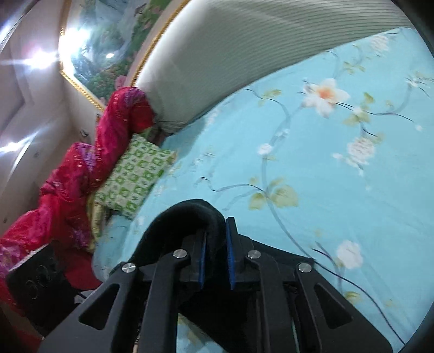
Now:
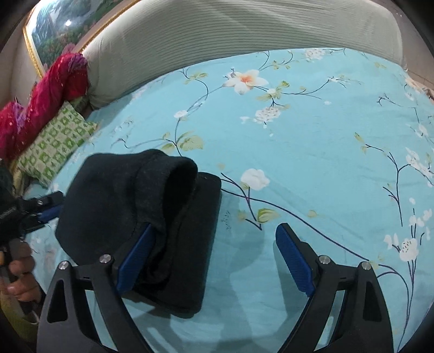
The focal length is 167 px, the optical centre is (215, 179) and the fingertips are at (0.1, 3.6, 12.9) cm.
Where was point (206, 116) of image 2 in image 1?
[295, 153]
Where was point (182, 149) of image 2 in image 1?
[275, 205]
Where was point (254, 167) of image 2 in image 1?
[350, 238]
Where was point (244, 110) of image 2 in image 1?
[334, 143]
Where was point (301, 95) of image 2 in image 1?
[391, 116]
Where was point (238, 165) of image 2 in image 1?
[337, 235]
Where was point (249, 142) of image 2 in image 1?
[347, 200]
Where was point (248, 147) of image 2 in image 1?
[346, 207]
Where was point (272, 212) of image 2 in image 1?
[357, 296]
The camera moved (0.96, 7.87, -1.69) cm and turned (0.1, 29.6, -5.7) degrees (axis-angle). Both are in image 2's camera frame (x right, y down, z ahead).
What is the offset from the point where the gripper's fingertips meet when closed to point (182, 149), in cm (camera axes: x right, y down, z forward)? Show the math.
In image 1: (275, 205)
Lens distortion: small
Corrected for the turn = (275, 205) rotated by (-0.1, -29.6, 5.7) degrees = (183, 206)
Parallax in y = 206 - 149 = 57 px
Pixels from centre = 206 - 179 = 27 px
Depth = (focal length * move down - pixels from centre * move ahead) / parallax = (167 * 7.87 - 27 * (-1.69)) / 57 = (1314.29 - (-45.63)) / 57 = 1359.92 / 57 = 23.9 cm
Right of the camera: about -5.0 cm
Down from the camera: about -4.3 cm
From the fingertips = (right, down, depth) - fingertips = (-5.0, -4.3, 23.9) - (0.1, 3.6, 12.9) = (-5.1, -7.9, 11.0) cm
Between the fingers? no
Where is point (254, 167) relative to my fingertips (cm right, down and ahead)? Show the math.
In image 1: (350, 238)
Lens distortion: too large to triangulate
Depth: about 17.6 cm
Right of the camera = (x - centre x) * depth / focal length = (254 - 215) * 17.6 / 167 = 4.1 cm
Down from the camera = (y - centre y) * depth / focal length = (167 - 179) * 17.6 / 167 = -1.3 cm
From the fingertips = (right, down, depth) - fingertips = (4.1, -1.3, 17.6) - (0.1, 3.6, 12.9) = (4.0, -4.9, 4.7) cm
Between the fingers? no
